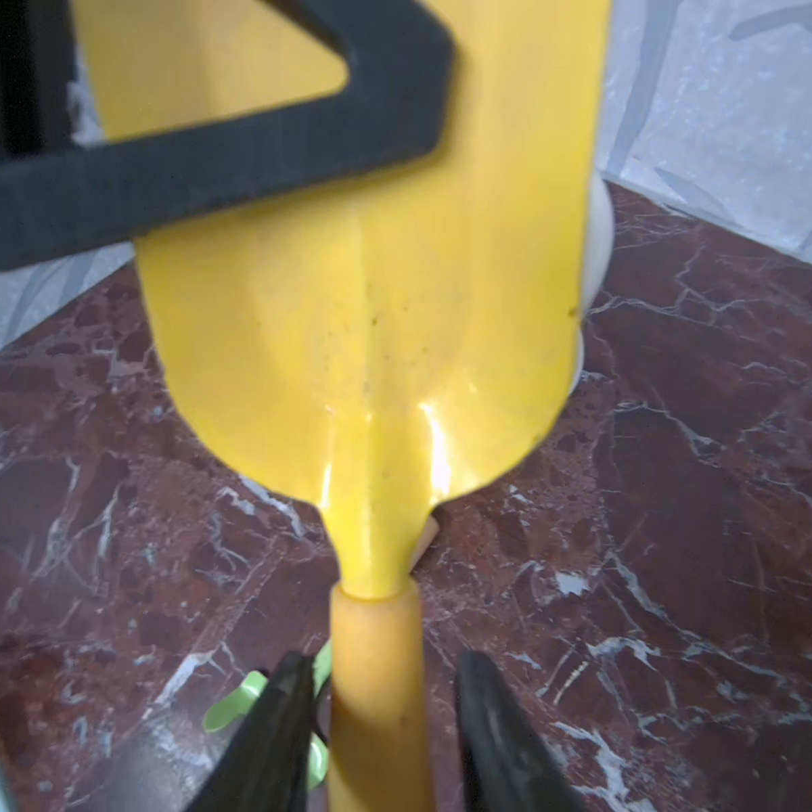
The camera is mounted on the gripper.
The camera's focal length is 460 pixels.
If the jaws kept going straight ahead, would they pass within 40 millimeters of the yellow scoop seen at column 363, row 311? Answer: no
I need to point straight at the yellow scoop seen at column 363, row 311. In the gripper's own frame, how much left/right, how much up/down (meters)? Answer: left 0.004 meters / up 0.067 meters
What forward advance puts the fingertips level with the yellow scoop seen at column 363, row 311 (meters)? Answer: 0.015 meters
